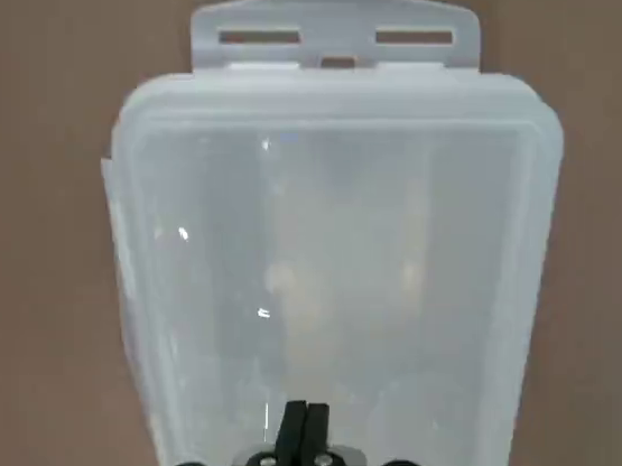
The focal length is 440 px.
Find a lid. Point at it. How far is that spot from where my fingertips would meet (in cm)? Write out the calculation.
Where the fingertips would meet: at (311, 421), depth: about 15.6 cm
Lid: at (324, 269), depth: about 25.8 cm
Forward = object depth - fingertip depth = 25.8 - 15.6 = 10.2 cm
Right of the fingertips: about 0.2 cm
Down from the fingertips: about -5.5 cm
Distance = sqrt(forward^2 + right^2 + down^2) = sqrt(10.2^2 + 0.2^2 + (-5.5)^2) = 11.6 cm
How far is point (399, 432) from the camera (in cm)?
29.6
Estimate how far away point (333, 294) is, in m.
0.263
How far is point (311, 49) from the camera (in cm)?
24.0
